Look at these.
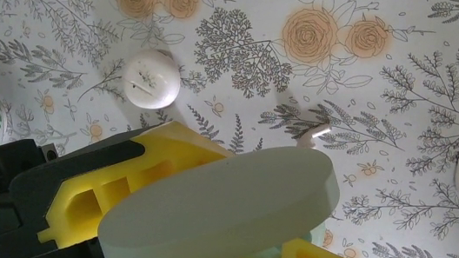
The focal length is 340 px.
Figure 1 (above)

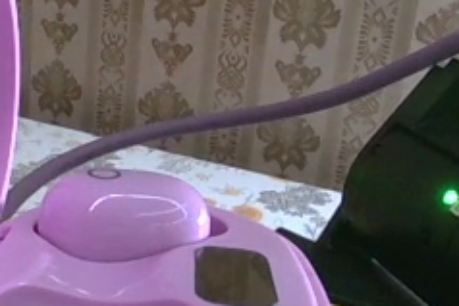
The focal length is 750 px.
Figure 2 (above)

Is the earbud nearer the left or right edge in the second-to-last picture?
Right
